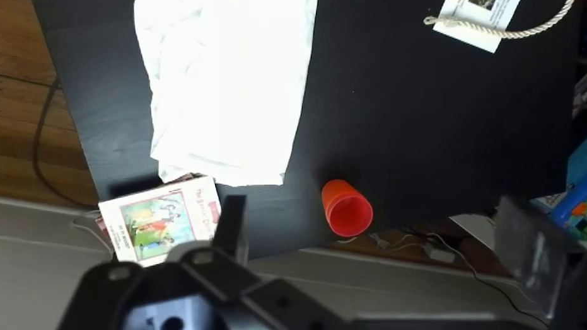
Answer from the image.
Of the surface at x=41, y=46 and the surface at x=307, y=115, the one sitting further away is the surface at x=41, y=46.
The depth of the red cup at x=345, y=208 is 85.9 centimeters.
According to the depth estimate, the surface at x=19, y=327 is 85.1 centimeters from the camera.
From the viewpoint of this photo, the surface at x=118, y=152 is 78.7 centimeters away.
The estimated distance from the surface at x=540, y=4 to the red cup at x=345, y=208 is 49.0 centimeters.
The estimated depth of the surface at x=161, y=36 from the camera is 72.0 centimeters.
